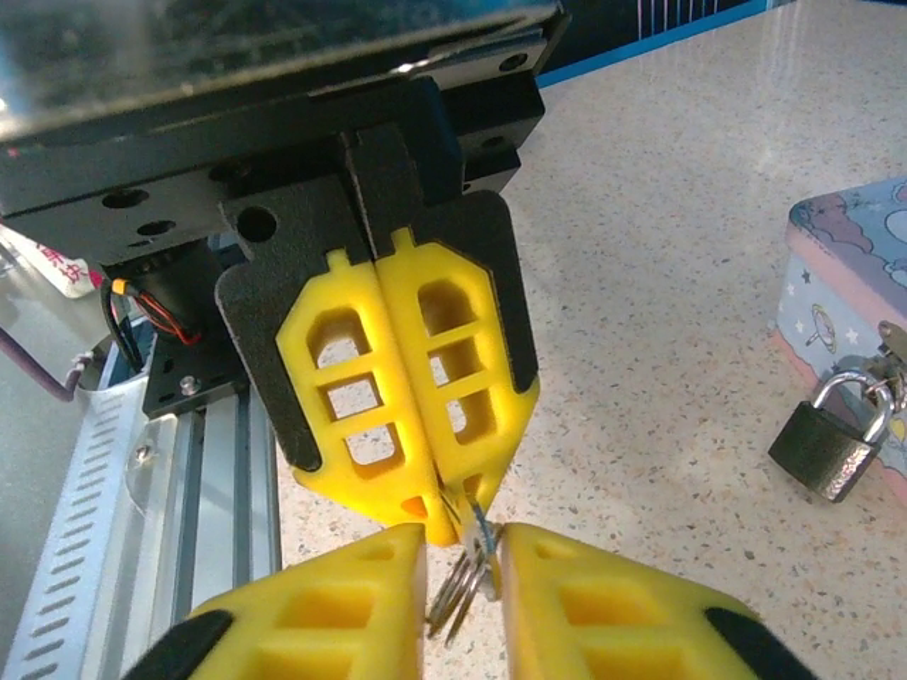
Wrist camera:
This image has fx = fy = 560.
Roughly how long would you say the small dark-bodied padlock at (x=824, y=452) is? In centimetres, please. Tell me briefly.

Roughly 4.8 cm.

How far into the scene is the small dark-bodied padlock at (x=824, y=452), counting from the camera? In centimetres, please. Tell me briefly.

About 21.6 cm from the camera.

